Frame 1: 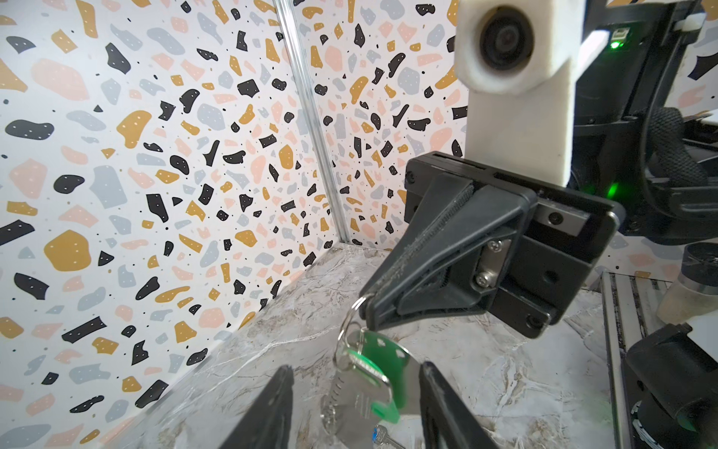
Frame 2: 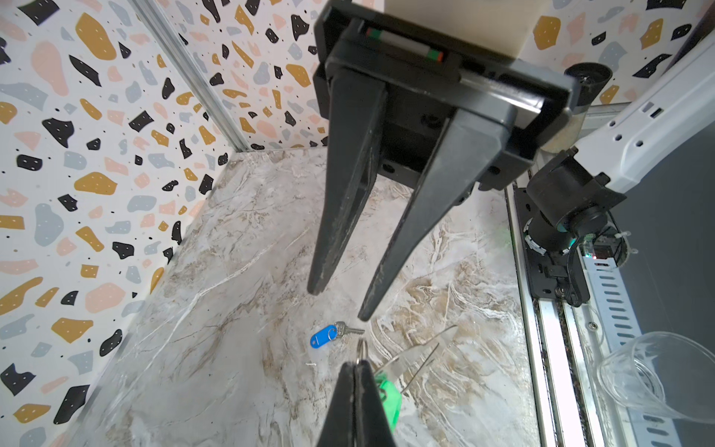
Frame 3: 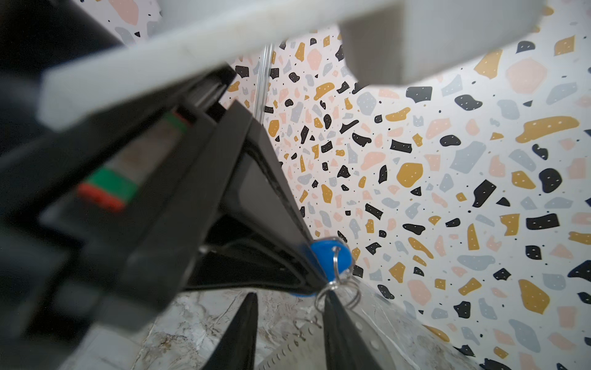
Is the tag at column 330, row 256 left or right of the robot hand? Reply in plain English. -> The answer is right.
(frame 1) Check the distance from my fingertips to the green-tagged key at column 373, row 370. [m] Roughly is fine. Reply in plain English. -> 0.01 m in a straight line.
